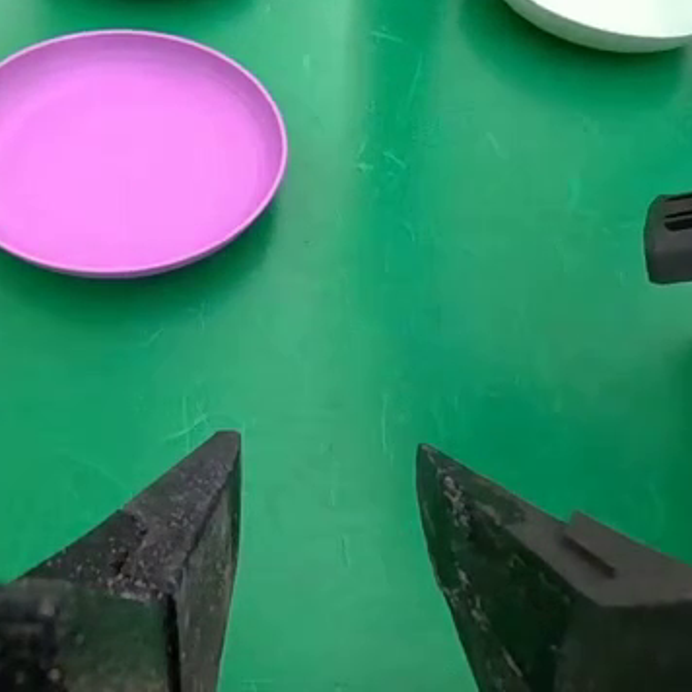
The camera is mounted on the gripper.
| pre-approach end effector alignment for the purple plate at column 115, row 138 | Left by 9.9 centimeters; up by 3.9 centimeters |
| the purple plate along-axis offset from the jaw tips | 30.3 centimeters |
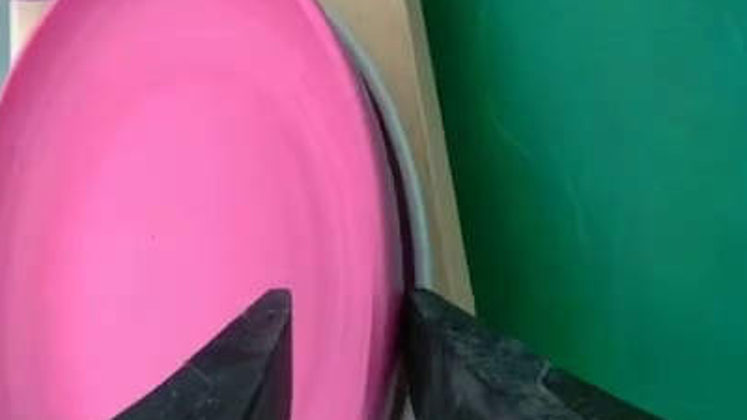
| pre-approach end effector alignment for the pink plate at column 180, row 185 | Left by 4.7 centimeters; up by 0.2 centimeters |
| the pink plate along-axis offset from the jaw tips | 8.0 centimeters |
